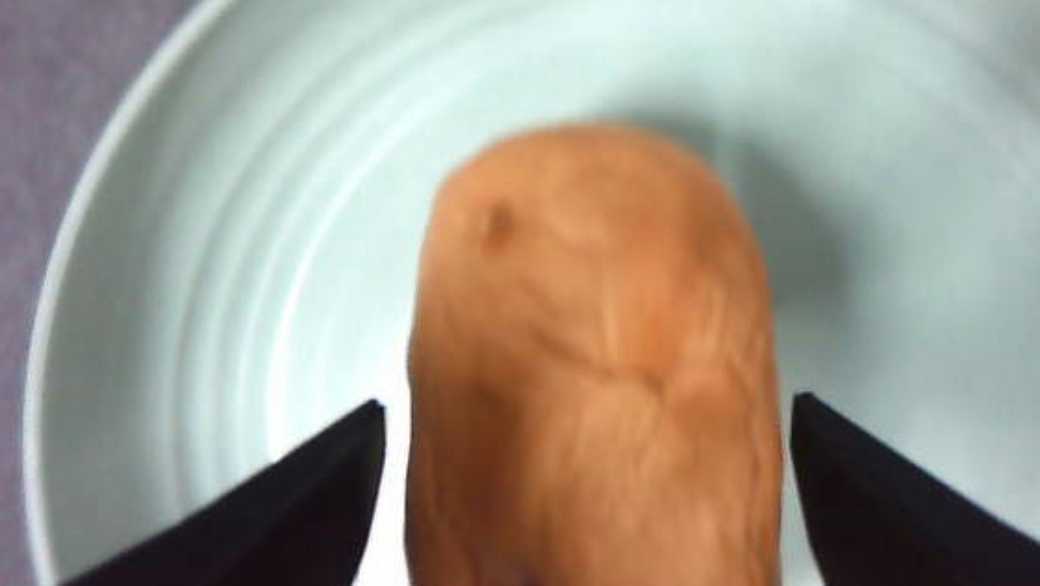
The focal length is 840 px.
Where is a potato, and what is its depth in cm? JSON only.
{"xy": [590, 395], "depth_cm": 9.8}
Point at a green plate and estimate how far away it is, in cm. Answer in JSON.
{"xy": [944, 62], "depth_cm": 13.5}
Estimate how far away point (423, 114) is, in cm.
14.9
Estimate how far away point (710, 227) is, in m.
0.11
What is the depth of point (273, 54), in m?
0.14
